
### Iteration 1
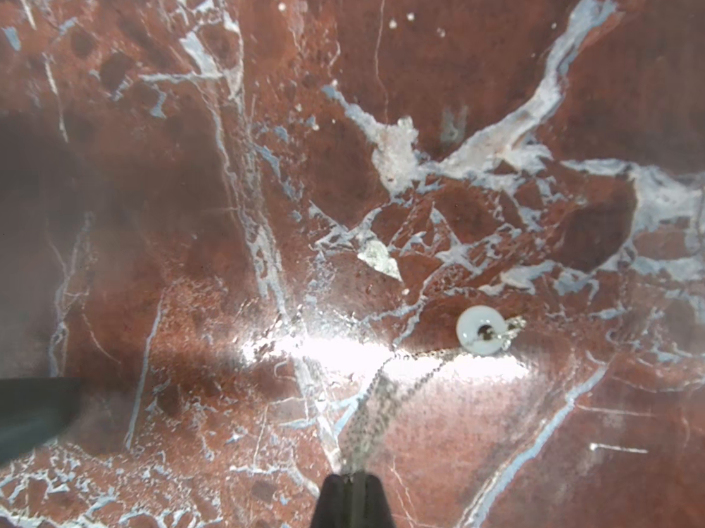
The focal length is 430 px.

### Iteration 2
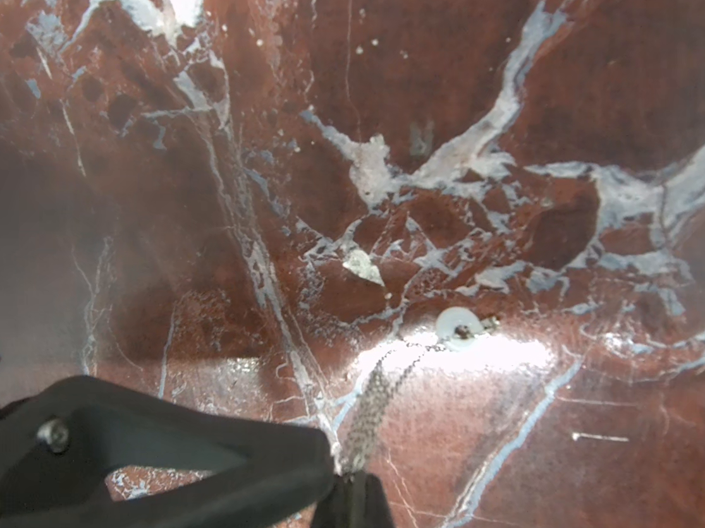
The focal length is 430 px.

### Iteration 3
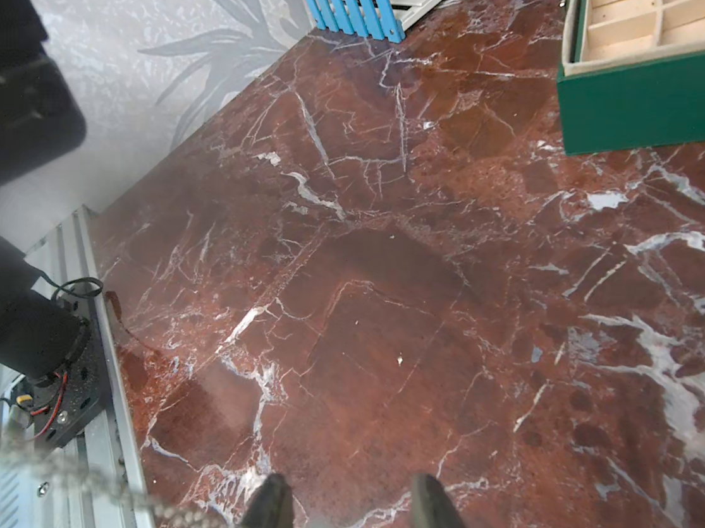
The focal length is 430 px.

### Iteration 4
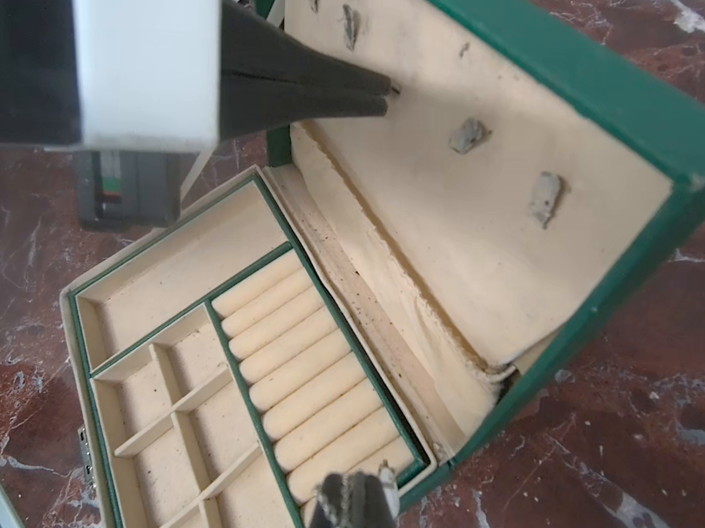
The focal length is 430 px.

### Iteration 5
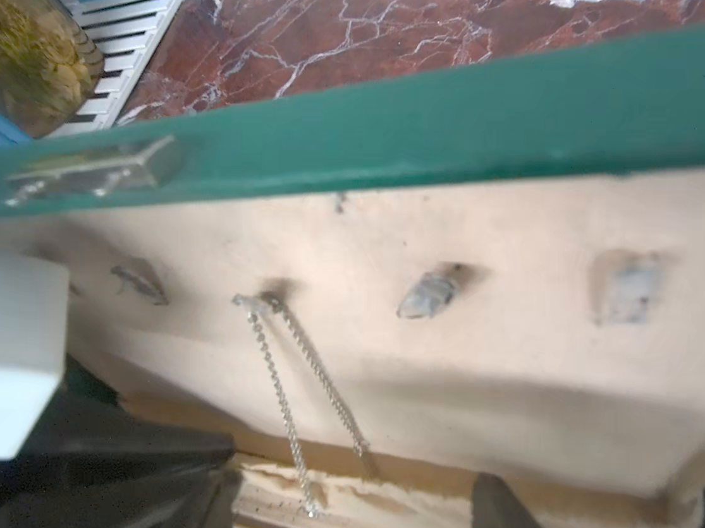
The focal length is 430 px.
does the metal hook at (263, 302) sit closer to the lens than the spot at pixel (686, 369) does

No.

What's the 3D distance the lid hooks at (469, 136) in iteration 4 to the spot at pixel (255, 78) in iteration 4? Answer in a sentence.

The 3D distance between the lid hooks at (469, 136) in iteration 4 and the spot at pixel (255, 78) in iteration 4 comes to 7.6 centimeters.

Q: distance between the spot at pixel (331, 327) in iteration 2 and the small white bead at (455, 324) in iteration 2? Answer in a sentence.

Measured in 3D, the distance from the spot at pixel (331, 327) in iteration 2 to the small white bead at (455, 324) in iteration 2 is 4.8 centimeters.

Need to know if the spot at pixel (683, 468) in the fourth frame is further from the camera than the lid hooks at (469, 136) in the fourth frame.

Yes.

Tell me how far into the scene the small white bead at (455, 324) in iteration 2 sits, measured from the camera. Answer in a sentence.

The z-distance from the camera to the small white bead at (455, 324) in iteration 2 is 15.7 centimeters.

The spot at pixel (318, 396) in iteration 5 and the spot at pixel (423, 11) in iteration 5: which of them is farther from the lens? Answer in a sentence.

Ranking the spot at pixel (318, 396) in iteration 5 and the spot at pixel (423, 11) in iteration 5 by depth, the farther comes out as the spot at pixel (423, 11) in iteration 5.

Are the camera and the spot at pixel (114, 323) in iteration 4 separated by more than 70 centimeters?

No.

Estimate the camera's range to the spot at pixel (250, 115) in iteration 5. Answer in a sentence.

Relative to the camera, the spot at pixel (250, 115) in iteration 5 sits at a depth of 8.2 centimeters.

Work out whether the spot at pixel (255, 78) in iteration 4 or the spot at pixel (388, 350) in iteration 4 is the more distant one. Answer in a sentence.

Of the spot at pixel (255, 78) in iteration 4 and the spot at pixel (388, 350) in iteration 4, the one with the larger depth is the spot at pixel (388, 350) in iteration 4.

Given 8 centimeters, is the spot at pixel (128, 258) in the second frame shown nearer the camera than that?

No.

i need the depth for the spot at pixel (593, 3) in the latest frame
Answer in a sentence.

The camera sees the spot at pixel (593, 3) in the latest frame at a depth of 31.1 centimeters.

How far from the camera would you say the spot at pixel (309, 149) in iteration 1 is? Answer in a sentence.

The camera is separated from the spot at pixel (309, 149) in iteration 1 by 14.6 centimeters.

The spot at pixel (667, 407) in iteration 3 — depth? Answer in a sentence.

The spot at pixel (667, 407) in iteration 3 lies at roughly 19.4 centimeters from the camera.

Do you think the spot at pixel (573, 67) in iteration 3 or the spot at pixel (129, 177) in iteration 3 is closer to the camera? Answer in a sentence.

Between the spot at pixel (129, 177) in iteration 3 and the spot at pixel (573, 67) in iteration 3, the nearer to the camera turns out to be the spot at pixel (573, 67) in iteration 3.

